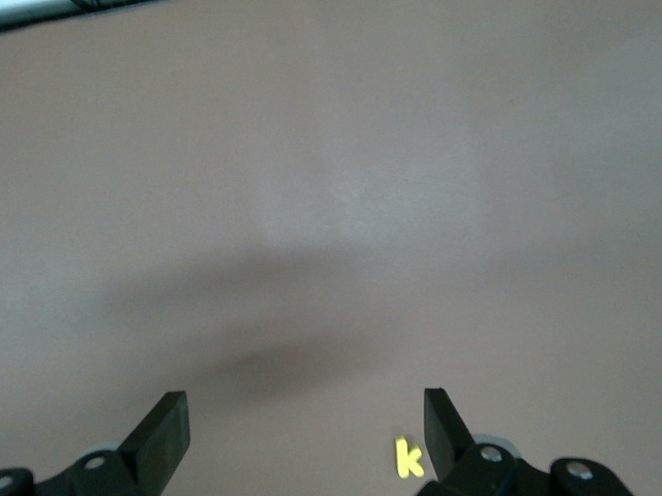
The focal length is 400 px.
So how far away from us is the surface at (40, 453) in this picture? 32.3 cm
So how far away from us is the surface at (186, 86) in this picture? 32.5 cm
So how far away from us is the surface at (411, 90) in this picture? 33.6 cm
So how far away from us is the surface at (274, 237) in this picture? 33.1 cm
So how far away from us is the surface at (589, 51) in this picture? 34.4 cm
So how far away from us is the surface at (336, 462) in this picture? 33.8 cm
